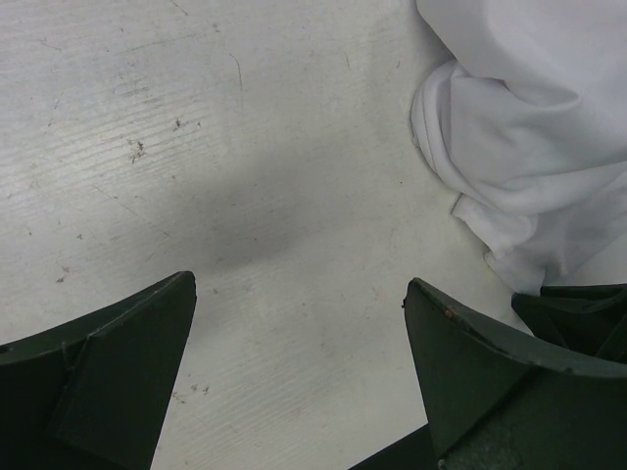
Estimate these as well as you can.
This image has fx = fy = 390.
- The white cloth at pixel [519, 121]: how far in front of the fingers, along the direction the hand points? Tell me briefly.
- About 9.5 centimeters along the axis.
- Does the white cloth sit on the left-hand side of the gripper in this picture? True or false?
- false
